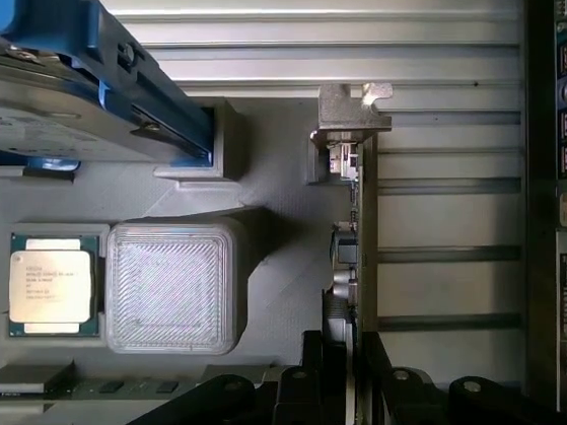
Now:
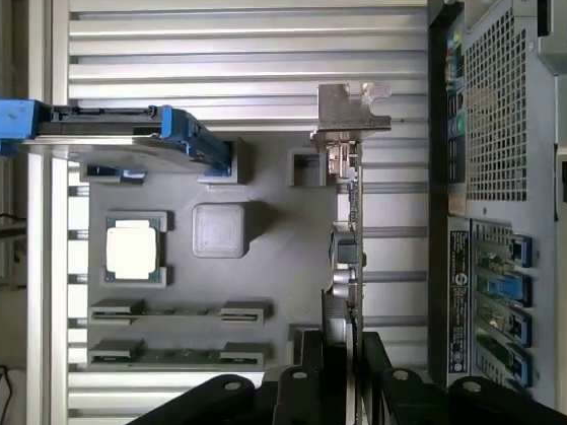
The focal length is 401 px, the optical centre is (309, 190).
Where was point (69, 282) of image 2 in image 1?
out of view
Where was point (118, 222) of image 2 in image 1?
[30, 242]
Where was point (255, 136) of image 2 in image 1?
[252, 105]
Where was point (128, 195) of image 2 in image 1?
[49, 198]
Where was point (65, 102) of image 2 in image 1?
out of view
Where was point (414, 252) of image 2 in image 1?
[499, 283]
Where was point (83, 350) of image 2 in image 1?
out of view
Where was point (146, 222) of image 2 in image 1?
[76, 241]
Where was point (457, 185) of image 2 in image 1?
out of view
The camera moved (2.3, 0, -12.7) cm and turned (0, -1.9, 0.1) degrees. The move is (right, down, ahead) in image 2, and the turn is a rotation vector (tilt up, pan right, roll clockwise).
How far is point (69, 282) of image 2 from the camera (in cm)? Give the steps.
Same point in image 1: out of view, so can't triangulate
Estimated depth ≈ 36.0 cm
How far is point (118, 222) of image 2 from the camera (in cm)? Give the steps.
Same point in image 1: (30, 242)
Lens distortion: small
With the camera's turn undone = (30, 242) rotated by (0, 1.9, -0.1) degrees = (49, 241)
Disparity in x = 49 − 118 = -69 px
Pixels from centre = 49 − 309 = -260 px
Depth = (focal length × move right − pixels from centre × move ahead) ÷ disparity = (401 × 2.3 − (-260) × (-12.7)) ÷ (-69) = (922.3 − 3302) ÷ (-69) = -2379.7 ÷ (-69) = 34.5 cm
